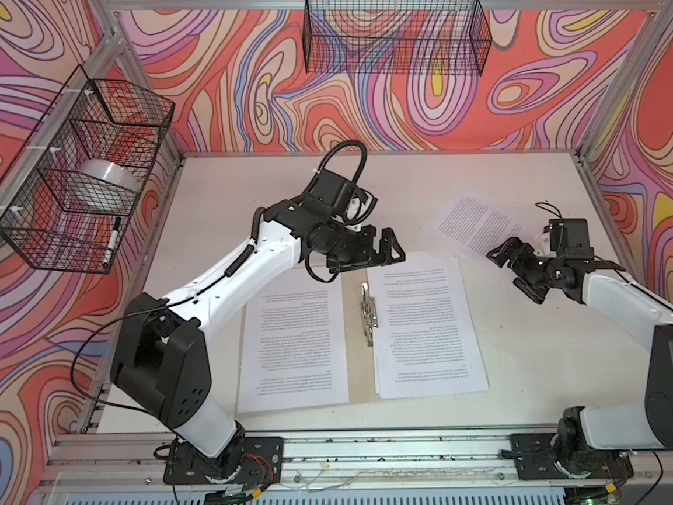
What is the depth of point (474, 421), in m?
0.80
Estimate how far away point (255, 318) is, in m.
0.92
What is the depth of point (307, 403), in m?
0.82
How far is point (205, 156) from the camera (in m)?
1.26
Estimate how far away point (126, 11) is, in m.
0.94
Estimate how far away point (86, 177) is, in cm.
69.6
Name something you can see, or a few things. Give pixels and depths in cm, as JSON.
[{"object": "aluminium front rail", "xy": [523, 479], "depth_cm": 73.2}, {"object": "silver tape roll", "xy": [101, 185], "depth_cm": 71.1}]
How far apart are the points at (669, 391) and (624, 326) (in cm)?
12.5
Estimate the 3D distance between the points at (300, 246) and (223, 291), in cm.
12.7
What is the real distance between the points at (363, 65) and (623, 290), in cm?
76.2
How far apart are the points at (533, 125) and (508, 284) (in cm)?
49.8
